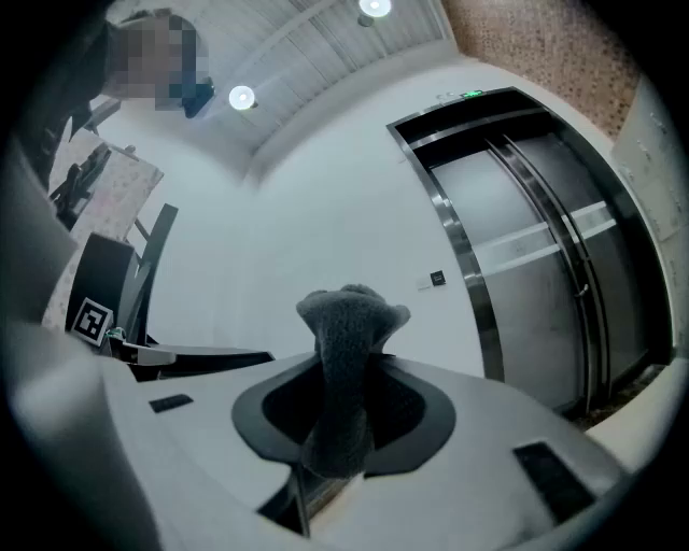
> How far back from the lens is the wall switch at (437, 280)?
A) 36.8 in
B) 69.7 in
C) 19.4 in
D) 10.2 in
A
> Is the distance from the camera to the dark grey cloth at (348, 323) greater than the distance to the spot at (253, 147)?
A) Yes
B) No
B
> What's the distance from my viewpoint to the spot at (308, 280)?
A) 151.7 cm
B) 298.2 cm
A
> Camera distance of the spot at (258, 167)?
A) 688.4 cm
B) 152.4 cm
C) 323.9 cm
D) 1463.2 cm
C
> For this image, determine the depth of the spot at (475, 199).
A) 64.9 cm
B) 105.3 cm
B
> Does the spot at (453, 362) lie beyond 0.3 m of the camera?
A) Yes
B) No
A
